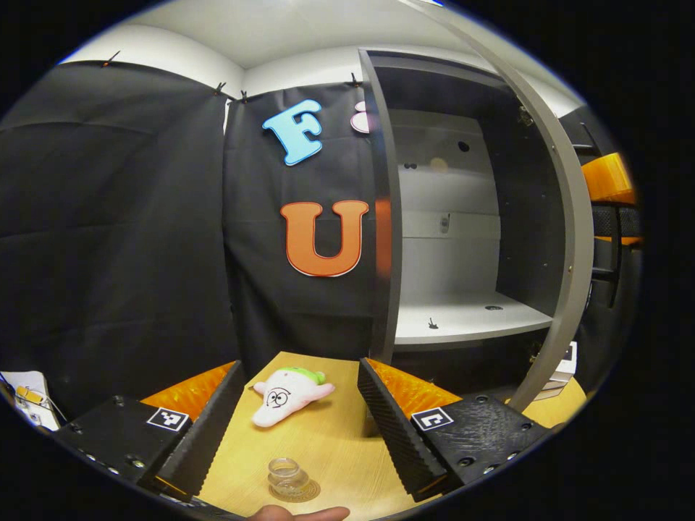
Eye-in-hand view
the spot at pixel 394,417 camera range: 8.1 centimetres
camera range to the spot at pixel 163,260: 55.2 centimetres
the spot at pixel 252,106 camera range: 75.0 centimetres
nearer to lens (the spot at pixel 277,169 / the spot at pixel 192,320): The spot at pixel 192,320
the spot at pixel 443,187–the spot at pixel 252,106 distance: 90.7 centimetres
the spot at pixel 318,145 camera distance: 76.1 centimetres
